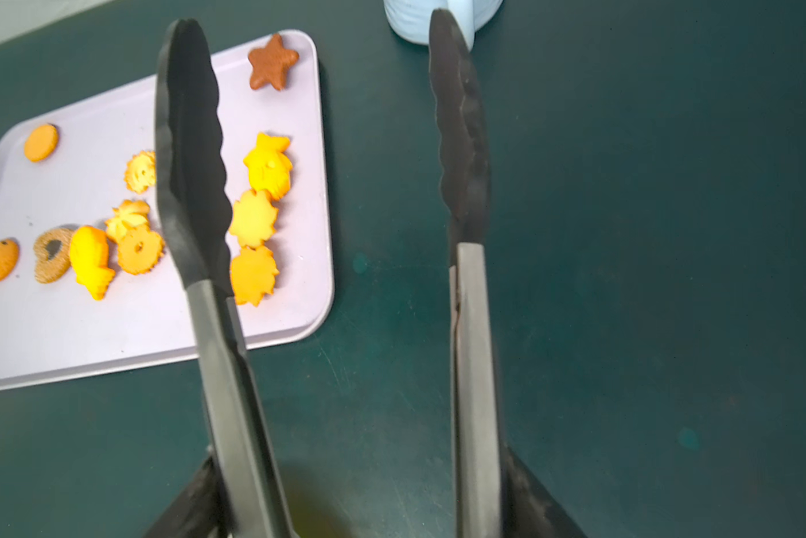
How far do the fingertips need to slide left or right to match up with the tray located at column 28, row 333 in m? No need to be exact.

0.30 meters to the left

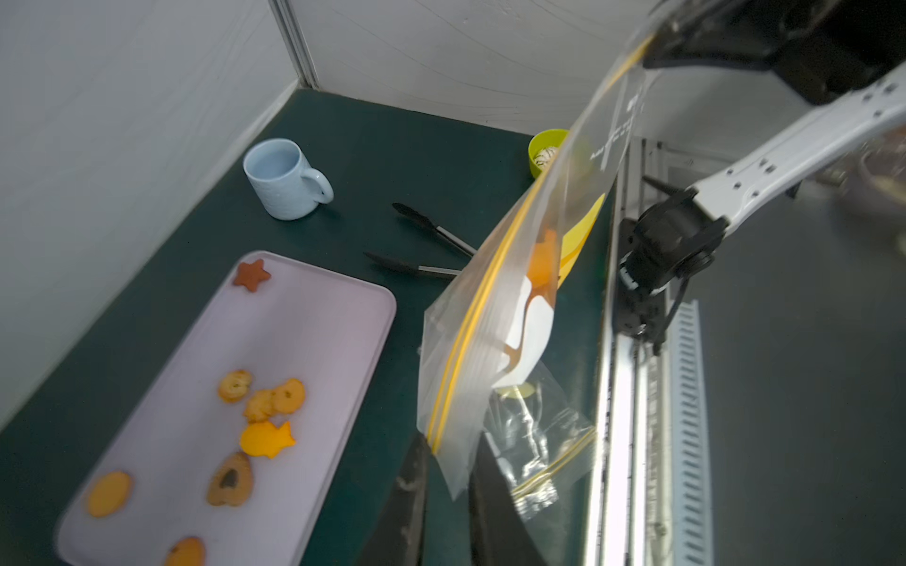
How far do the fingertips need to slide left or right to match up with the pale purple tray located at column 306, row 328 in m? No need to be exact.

0.20 meters to the left

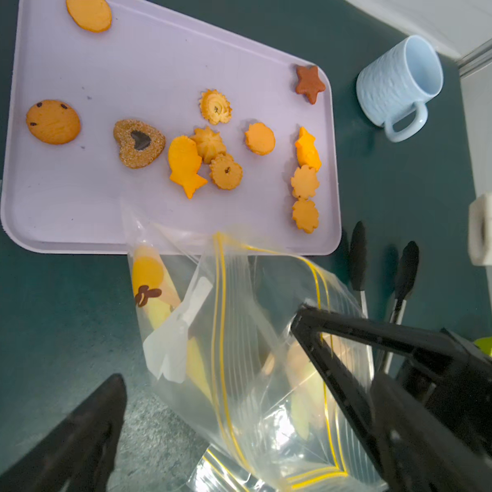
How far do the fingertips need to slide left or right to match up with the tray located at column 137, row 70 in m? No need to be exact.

0.12 meters to the left

